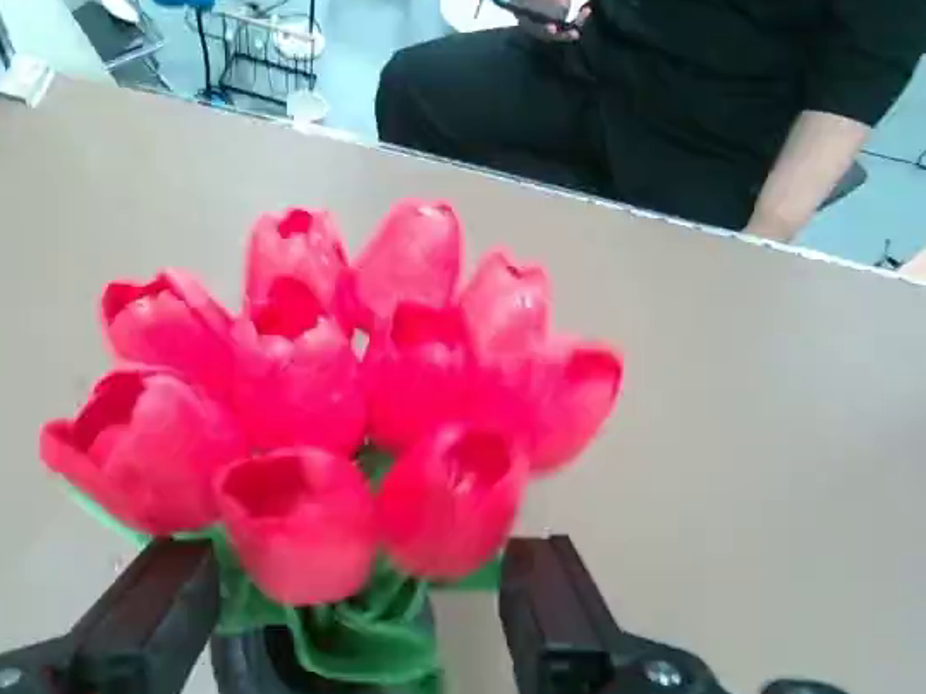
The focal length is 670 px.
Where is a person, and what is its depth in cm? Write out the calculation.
Position in the image: (679, 59)
Opposite edges: (380, 81), (907, 81)
Apparent span = 907 − 380 = 527 px
Actual span ≈ 77.3 cm
Depth = focal length × actual span / apparent span = 670 × 77.3 / 527 = 98.3 cm
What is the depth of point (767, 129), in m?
0.979
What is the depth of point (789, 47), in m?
0.906
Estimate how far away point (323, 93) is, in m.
1.855
